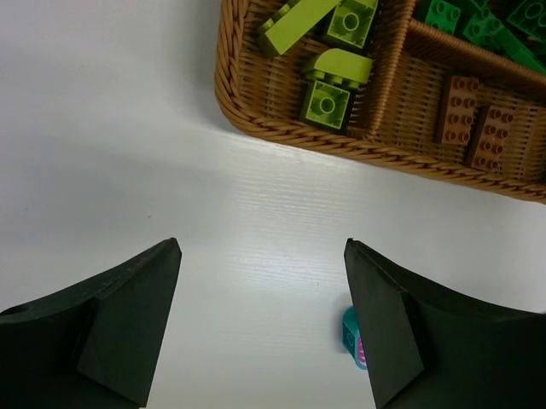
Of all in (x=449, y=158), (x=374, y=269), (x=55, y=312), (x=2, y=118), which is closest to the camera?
(x=55, y=312)

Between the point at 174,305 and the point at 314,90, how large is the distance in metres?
0.231

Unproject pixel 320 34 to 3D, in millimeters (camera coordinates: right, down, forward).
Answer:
(37, -144, 280)

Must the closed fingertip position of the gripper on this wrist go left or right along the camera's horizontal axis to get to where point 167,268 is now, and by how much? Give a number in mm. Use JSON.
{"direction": "left", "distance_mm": 37}

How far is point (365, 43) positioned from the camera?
0.927 feet

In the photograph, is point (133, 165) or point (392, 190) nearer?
point (133, 165)

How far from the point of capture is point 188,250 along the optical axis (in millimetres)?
305

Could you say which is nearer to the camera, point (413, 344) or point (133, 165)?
point (413, 344)

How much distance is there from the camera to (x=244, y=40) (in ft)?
0.873

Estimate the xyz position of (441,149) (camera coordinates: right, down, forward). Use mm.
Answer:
(169, -57, 340)

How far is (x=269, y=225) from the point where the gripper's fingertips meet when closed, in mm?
170

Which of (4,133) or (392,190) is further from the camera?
(392,190)

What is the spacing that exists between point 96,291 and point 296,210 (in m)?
0.245

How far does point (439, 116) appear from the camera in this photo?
32.5cm

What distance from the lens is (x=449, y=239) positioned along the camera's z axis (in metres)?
0.379

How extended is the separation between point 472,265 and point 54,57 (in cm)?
46.4

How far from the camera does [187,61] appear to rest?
26.6cm

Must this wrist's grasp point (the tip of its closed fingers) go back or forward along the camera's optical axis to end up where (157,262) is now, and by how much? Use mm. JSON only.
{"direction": "back", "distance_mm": 27}

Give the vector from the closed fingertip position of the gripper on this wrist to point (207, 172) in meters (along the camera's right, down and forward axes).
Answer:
(-0.053, -0.047, 0.143)

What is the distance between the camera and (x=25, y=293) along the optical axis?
27.9 centimetres

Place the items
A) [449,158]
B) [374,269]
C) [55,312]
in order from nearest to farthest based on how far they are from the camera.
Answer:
[55,312] < [374,269] < [449,158]

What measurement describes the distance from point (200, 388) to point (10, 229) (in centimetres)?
23.1

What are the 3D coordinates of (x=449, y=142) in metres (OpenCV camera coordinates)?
(0.170, -0.061, 0.326)

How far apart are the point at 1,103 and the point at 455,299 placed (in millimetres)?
309

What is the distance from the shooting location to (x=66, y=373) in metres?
0.070

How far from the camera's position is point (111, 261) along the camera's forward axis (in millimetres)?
290

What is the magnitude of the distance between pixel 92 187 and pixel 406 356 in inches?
10.54
